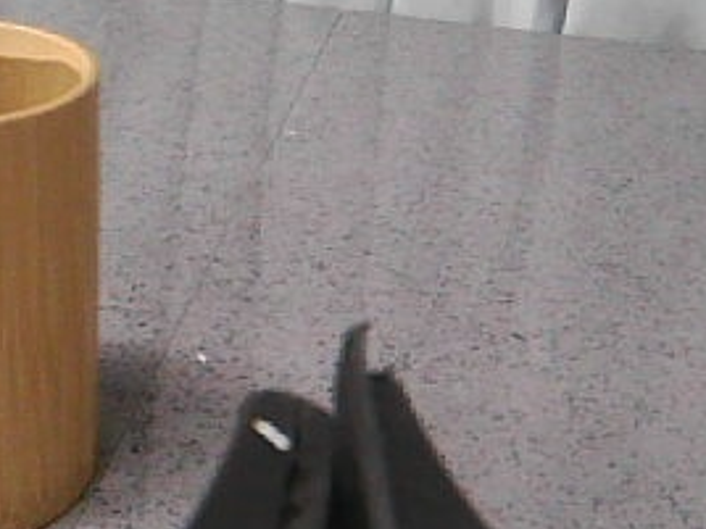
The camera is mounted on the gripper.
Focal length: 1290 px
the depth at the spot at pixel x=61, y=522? 38.2 cm
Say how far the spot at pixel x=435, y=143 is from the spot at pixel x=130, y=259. 18.7 cm
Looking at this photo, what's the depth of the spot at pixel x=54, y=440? 36.8 cm
